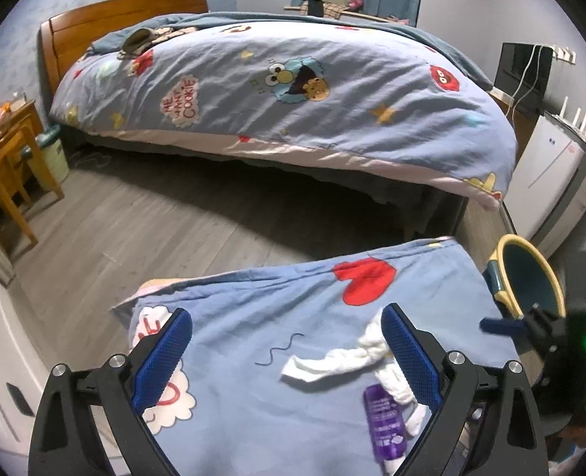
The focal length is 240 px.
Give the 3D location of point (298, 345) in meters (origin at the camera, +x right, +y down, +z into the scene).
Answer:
(0.007, 0.116, 0.244)

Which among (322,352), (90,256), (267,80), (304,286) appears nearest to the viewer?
(322,352)

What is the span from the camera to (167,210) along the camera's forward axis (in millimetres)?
687

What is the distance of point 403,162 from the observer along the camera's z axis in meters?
0.388

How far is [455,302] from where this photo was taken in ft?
0.941

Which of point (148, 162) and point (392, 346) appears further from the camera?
point (148, 162)

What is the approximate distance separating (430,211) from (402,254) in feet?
0.805

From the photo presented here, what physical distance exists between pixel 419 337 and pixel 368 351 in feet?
0.543

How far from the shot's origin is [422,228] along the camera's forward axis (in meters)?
0.520

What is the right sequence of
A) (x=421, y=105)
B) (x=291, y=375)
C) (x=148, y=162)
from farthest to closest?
(x=148, y=162) → (x=421, y=105) → (x=291, y=375)

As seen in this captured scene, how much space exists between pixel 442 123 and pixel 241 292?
436mm

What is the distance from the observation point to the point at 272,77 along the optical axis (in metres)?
0.454

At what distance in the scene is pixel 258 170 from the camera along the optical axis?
2.742 ft

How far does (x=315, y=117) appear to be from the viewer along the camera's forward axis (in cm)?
46.2

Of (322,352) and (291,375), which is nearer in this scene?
(291,375)

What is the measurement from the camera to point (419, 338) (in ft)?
0.261

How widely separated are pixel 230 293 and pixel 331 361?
0.133m

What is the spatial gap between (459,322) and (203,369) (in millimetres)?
331

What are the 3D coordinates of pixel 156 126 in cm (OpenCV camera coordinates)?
(-41.9, -34.7, 60.2)

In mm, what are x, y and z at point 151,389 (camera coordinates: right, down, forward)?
(-49, 53, 61)

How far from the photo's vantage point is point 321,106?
1.470ft

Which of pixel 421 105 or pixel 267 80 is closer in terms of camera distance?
pixel 421 105

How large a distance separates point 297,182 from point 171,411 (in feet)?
2.424
